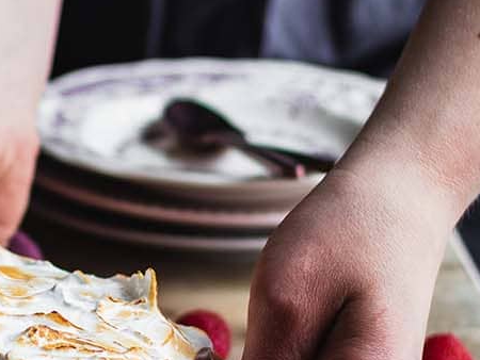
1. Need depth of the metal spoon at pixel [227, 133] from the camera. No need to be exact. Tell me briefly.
It's 120cm away.
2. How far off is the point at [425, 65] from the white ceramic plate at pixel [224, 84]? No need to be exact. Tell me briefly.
They're about 33cm apart.
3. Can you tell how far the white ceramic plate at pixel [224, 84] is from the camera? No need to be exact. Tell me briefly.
About 128cm.
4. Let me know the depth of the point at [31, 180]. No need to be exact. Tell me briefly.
Depth: 117cm.
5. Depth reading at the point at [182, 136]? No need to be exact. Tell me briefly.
That's 122cm.
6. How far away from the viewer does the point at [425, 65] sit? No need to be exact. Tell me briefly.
Its depth is about 95cm.
